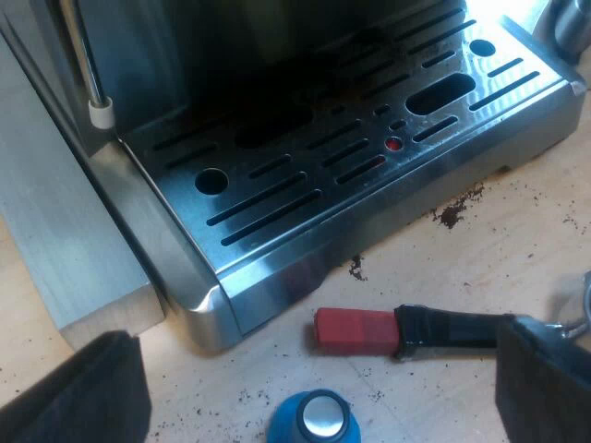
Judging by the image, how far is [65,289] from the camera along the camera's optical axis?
288 mm

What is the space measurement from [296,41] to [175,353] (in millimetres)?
216

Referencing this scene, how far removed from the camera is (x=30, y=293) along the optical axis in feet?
1.115

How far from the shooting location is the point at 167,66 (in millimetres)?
327

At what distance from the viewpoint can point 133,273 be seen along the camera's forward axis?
29.5 cm

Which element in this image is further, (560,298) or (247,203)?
(560,298)

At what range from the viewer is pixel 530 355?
102 mm

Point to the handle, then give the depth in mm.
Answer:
[452, 327], 323 mm

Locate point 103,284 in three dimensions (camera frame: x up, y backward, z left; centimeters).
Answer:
(-2.5, -29.1, 10.3)

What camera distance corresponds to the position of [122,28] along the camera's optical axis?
0.290 metres

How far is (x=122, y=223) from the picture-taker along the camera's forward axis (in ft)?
1.032

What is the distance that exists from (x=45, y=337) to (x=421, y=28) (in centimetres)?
32.5

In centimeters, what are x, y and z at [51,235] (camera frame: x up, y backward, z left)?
(0.0, -30.5, 13.6)

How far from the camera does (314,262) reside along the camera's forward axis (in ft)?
1.046

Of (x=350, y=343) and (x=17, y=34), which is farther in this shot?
(x=17, y=34)

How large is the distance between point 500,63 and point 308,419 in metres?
0.284

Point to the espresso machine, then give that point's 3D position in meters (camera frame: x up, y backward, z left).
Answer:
(388, 231), at (0.003, -0.356, -0.054)

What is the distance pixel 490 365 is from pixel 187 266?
19.0 centimetres
